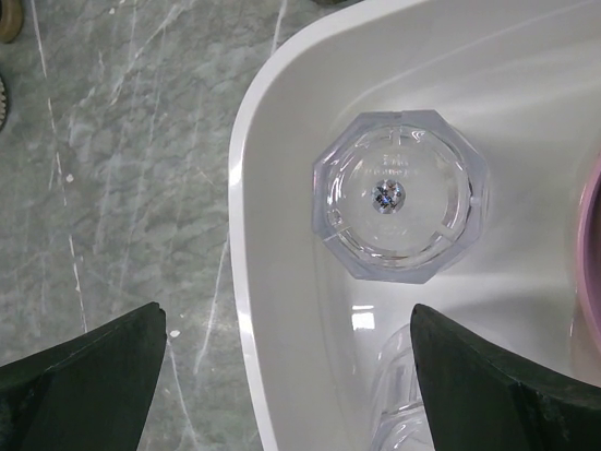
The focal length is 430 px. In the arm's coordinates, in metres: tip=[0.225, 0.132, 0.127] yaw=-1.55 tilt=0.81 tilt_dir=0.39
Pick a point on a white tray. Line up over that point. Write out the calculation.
White tray: at (536, 79)
Where the gripper would land: (364, 266)
Offset right in the image ≈ 0.085 m
Offset up in the image ≈ 0.098 m
Image right, in the arm's axes = (cos(yaw), sin(yaw)) = (cos(-1.55), sin(-1.55)) = (0.021, -1.000)
Image up, in the arm's axes = (-sin(yaw), cos(yaw)) = (1.000, 0.021)
Move = offset right * image right + offset up * image up = 0.085 * (0.021, -1.000) + 0.098 * (1.000, 0.021) = (0.100, -0.083) m
New position = tip + move = (0.225, 0.132) + (0.100, -0.083) = (0.325, 0.049) m
Length of the move = sqrt(0.100^2 + (-0.083)^2) = 0.130 m
Already lined up (within 0.02 m)? 0.130 >= 0.02, so no
